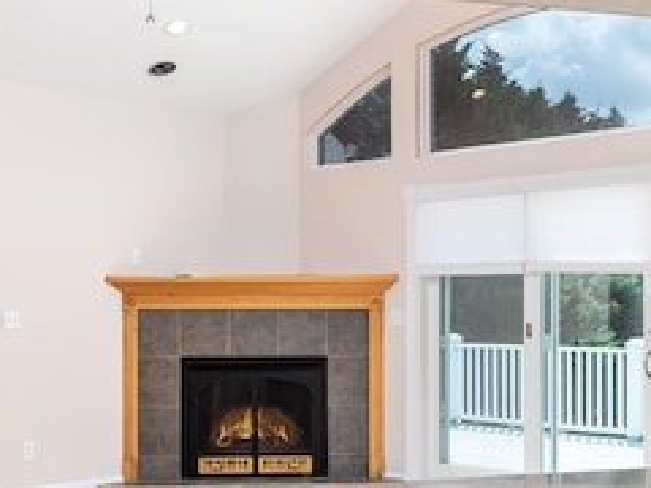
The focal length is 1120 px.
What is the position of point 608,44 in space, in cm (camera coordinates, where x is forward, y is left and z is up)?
(624, -159, 111)

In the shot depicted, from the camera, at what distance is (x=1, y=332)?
278 inches

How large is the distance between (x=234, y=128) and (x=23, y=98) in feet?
5.39

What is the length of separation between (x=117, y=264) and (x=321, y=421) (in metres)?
1.72

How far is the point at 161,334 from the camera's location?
7.41 metres

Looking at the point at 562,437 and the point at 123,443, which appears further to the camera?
the point at 123,443

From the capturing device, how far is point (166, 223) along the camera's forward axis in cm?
792

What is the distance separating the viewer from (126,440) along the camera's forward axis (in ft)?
24.3

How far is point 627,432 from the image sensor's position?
600 centimetres

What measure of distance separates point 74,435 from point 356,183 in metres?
2.48

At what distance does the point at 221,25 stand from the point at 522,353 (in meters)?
2.69

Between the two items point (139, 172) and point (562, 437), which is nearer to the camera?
point (562, 437)

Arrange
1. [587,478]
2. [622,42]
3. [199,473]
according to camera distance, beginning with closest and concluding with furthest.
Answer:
1. [587,478]
2. [622,42]
3. [199,473]

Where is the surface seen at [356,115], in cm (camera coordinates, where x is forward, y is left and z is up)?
(774, -22, 88)

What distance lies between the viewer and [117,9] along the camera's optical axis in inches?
258

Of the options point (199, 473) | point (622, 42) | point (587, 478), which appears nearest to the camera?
point (587, 478)

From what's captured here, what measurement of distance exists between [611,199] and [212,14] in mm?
2580

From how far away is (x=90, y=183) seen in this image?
24.7 feet

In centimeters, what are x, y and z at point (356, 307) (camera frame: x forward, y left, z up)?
(731, -21, -42)

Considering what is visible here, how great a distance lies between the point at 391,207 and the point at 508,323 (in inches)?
46.2

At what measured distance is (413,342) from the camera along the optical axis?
280 inches

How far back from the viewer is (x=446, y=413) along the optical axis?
7034 mm
